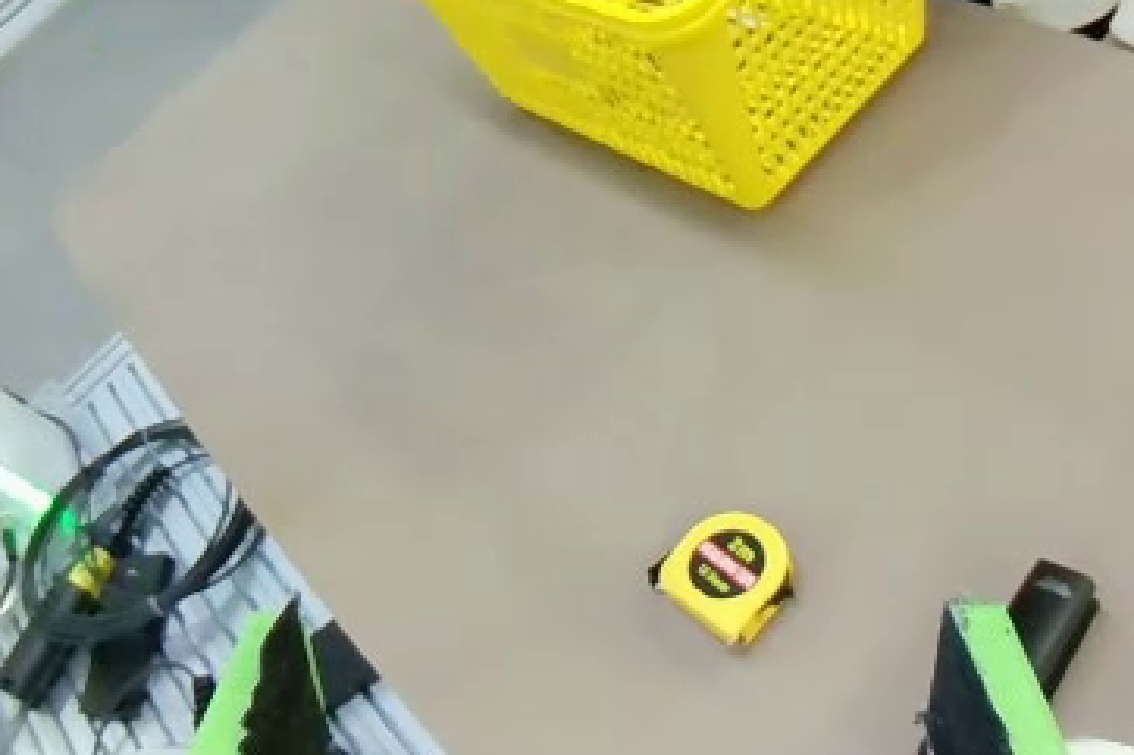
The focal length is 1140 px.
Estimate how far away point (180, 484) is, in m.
0.96
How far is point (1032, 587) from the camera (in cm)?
45.7
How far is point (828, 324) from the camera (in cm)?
63.7
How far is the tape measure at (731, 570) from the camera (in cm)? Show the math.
True size: about 5.8 cm
Edges: (694, 615), (770, 524)
Size in pixels = sqrt((770 - 694)^2 + (615 - 524)^2) = 119 px
Distance from the camera = focal length * true size / size in pixels = 1140 * 5.8 / 119 = 55.6 cm
